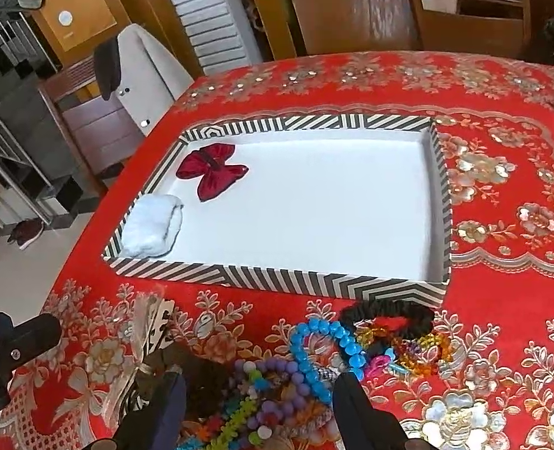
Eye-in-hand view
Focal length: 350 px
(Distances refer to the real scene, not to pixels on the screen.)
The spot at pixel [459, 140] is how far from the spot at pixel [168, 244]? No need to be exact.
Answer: Somewhere around 36cm.
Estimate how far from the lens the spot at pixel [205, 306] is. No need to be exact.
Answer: Close to 30cm.
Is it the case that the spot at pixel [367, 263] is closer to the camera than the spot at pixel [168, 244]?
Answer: Yes
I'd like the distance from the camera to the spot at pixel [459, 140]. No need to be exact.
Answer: 38cm from the camera.
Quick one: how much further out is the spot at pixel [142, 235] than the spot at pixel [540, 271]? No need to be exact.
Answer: Roughly 9cm.
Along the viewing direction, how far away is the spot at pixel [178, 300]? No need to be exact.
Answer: Maybe 31cm.
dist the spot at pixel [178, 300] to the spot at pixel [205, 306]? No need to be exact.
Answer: Just about 3cm.
